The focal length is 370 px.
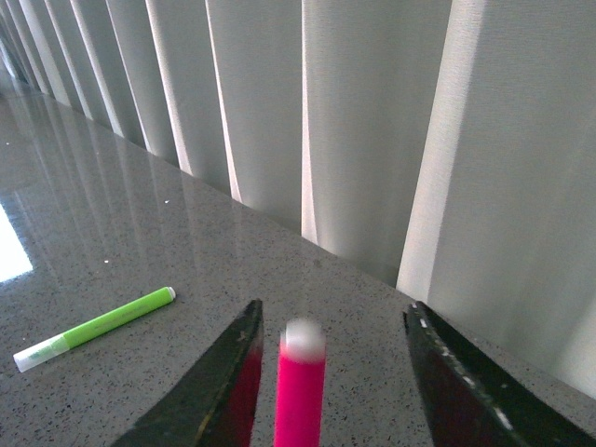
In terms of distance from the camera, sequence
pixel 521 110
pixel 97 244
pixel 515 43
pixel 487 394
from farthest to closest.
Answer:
1. pixel 97 244
2. pixel 521 110
3. pixel 515 43
4. pixel 487 394

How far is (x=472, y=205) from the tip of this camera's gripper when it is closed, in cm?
22.9

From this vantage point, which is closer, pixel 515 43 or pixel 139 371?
pixel 515 43

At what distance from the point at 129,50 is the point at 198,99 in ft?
0.532

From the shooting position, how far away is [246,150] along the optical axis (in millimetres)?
464

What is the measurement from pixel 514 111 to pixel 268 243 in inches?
11.62

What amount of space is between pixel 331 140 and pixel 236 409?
0.319 metres

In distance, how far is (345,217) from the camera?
412 mm

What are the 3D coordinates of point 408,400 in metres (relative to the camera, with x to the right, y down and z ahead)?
(0.082, 0.129, 0.276)

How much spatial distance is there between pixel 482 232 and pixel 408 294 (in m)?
0.103

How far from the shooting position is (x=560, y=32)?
0.725ft

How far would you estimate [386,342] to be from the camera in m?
0.329

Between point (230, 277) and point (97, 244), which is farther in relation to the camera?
point (97, 244)

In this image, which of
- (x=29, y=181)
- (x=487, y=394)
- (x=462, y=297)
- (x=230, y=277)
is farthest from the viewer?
(x=29, y=181)

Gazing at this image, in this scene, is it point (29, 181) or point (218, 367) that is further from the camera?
point (29, 181)

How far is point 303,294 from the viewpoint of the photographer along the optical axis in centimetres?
38.6

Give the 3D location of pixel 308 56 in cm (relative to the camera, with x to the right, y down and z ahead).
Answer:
(0.9, -14.8, 31.9)

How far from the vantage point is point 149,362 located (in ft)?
1.007

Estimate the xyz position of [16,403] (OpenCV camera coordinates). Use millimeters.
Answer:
(-215, 134, 280)

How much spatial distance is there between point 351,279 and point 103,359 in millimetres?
248

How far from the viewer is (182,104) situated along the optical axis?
52.0cm

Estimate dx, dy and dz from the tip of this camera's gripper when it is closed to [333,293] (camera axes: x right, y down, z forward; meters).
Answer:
(0.029, 0.046, 0.287)

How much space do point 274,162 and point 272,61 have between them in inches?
4.65

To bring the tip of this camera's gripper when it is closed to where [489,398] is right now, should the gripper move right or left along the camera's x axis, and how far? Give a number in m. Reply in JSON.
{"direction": "right", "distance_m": 0.025}

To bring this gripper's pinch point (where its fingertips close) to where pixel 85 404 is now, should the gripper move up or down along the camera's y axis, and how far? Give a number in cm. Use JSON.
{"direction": "down", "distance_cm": 11.1}

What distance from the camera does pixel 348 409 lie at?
0.894 feet

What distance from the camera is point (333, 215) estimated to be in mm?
413
